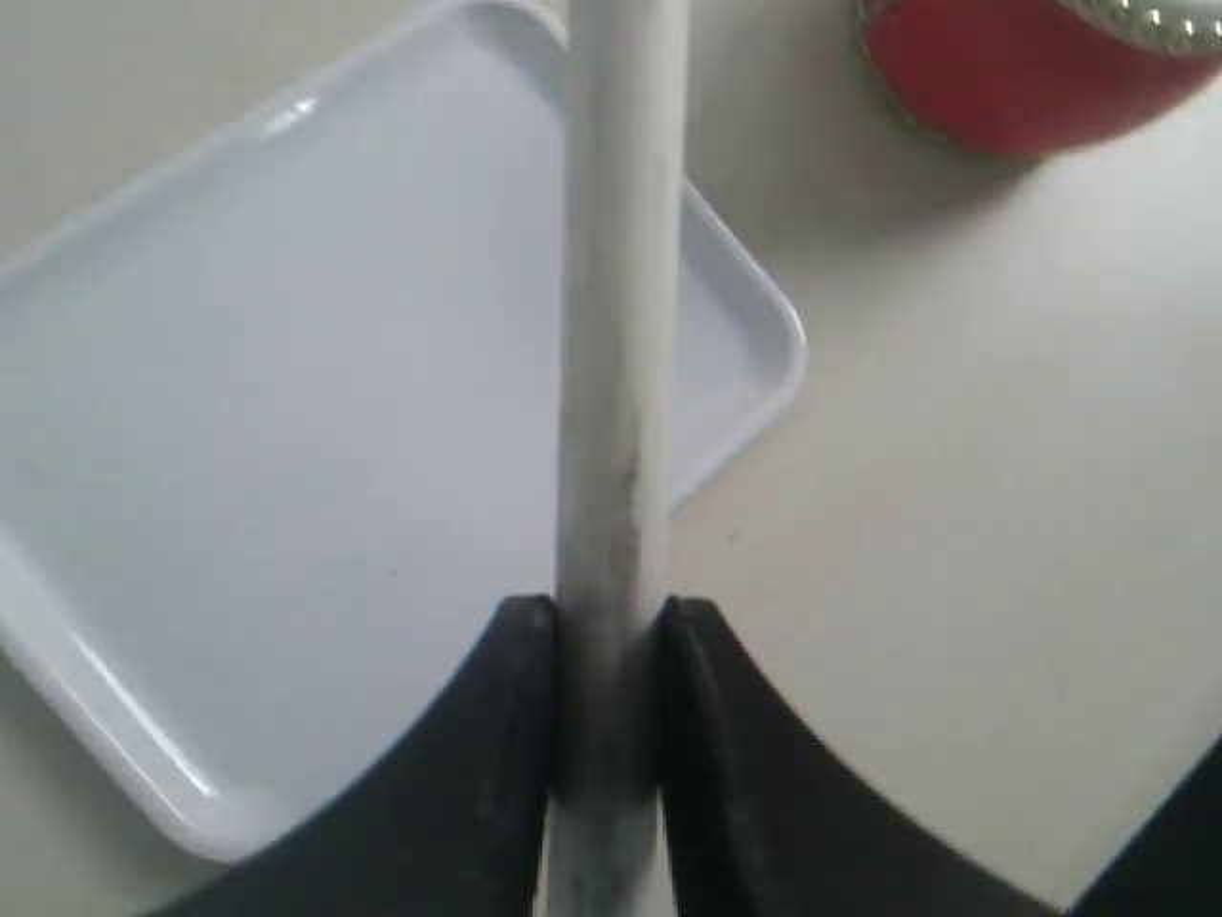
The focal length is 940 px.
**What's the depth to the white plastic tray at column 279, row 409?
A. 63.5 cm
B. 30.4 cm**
B

